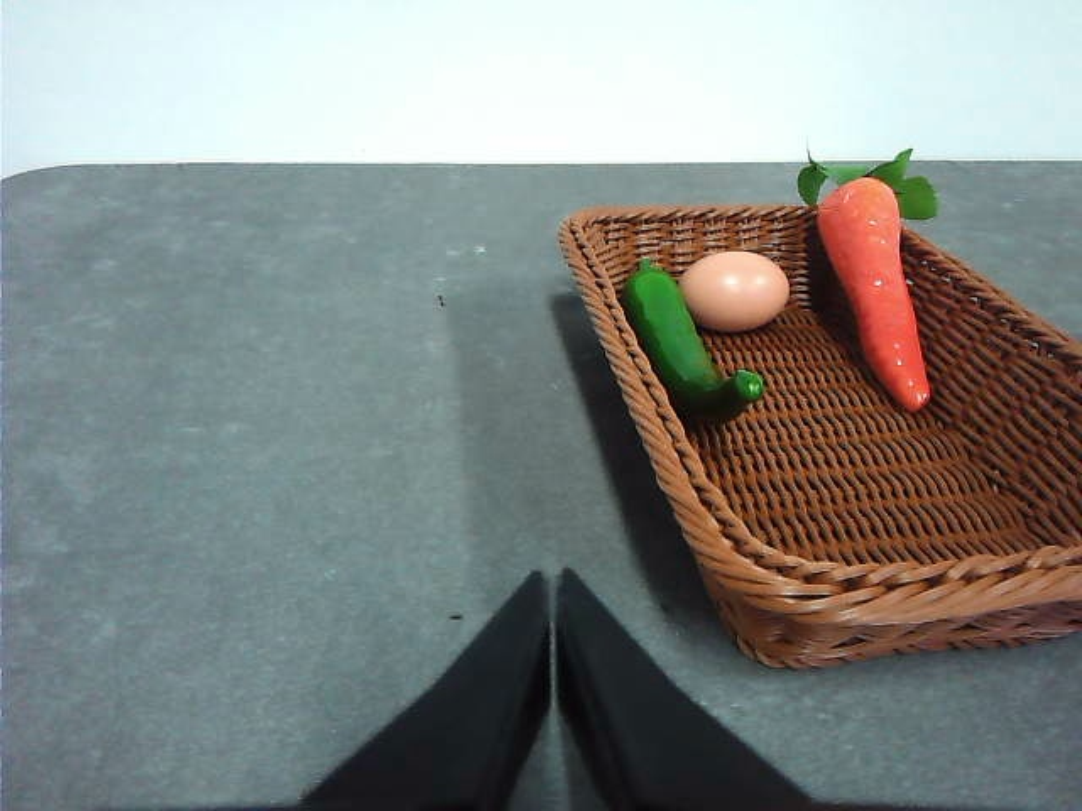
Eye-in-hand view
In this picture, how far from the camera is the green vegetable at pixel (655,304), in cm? approx. 39.1cm
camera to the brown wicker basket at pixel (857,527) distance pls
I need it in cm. approx. 30.3cm
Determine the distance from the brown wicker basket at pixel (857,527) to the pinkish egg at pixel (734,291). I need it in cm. approx. 15.5cm
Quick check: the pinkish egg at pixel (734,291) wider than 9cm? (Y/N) N
